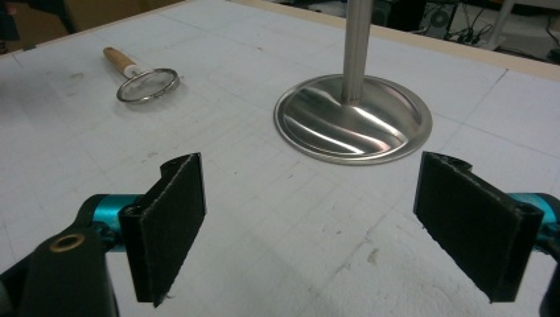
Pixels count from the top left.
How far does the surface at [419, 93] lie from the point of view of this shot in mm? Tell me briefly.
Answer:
Roughly 295 millimeters from the viewpoint.
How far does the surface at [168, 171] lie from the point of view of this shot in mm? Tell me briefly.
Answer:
Roughly 85 millimeters from the viewpoint.
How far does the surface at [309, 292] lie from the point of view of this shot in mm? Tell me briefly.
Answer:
Roughly 160 millimeters from the viewpoint.
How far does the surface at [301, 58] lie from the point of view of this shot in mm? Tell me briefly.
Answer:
Roughly 375 millimeters from the viewpoint.
